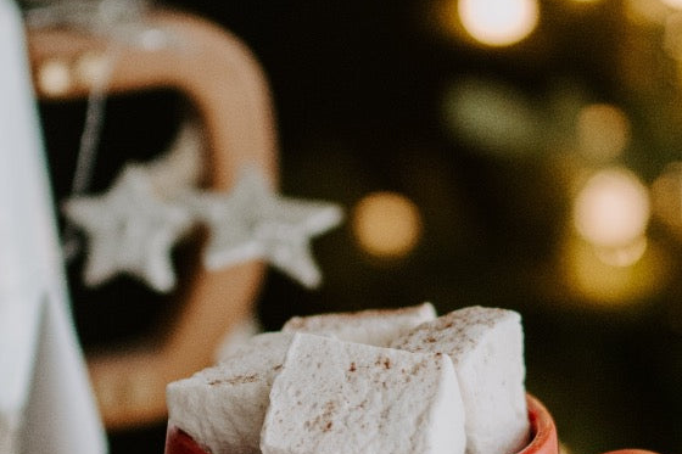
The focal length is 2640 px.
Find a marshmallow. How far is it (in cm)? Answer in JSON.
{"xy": [363, 413], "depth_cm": 53.7}
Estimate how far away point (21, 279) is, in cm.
71.4
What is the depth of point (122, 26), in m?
0.744
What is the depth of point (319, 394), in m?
0.542
